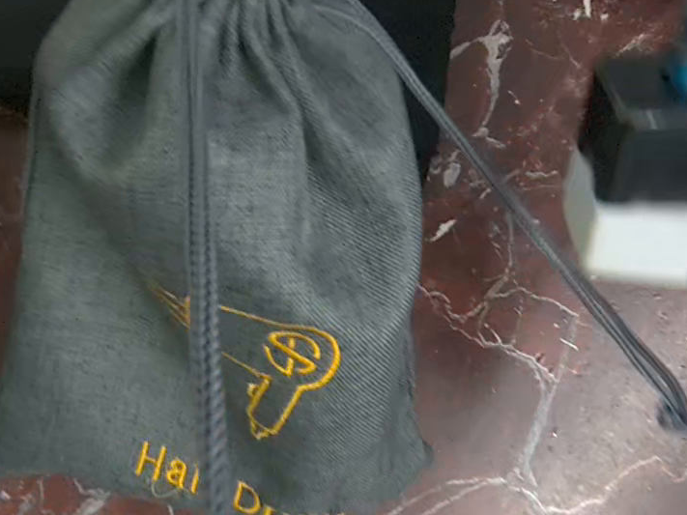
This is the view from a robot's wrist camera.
farther one between the spot at pixel 338,146 and the spot at pixel 156,462	The spot at pixel 156,462.
depth reading for the spot at pixel 101,401	23.1cm.
the spot at pixel 210,27 distance from viewpoint	17.3cm.
